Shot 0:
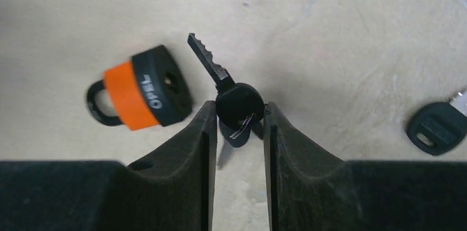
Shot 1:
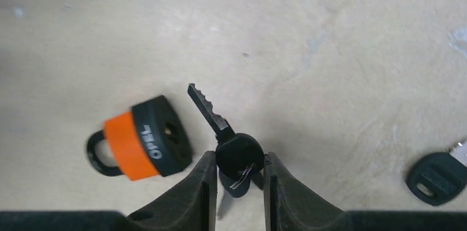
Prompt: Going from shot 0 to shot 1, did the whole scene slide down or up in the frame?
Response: Down

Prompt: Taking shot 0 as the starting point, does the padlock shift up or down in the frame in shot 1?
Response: Down

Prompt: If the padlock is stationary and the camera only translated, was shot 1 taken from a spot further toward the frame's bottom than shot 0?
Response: No

